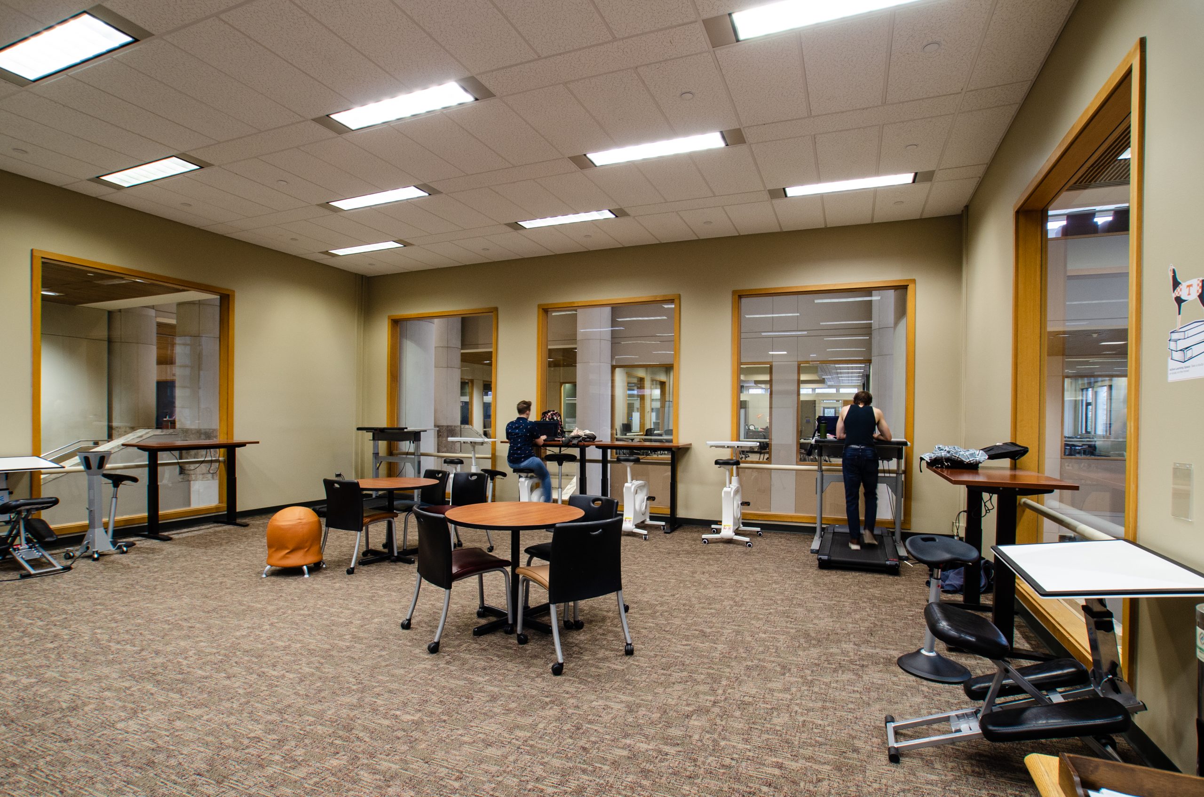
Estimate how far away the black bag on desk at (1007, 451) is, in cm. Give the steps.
Edges: (980, 450), (1028, 451)
Physical span ~ 30.9 cm
Span in pixels = sqrt((1028 - 980)**2 + (451 - 450)**2) = 48 px
Focal length ~ 610 px
Distance from the camera = focal length * physical span / span in pixels = 610 * 30.9 / 48 = 392.7 cm
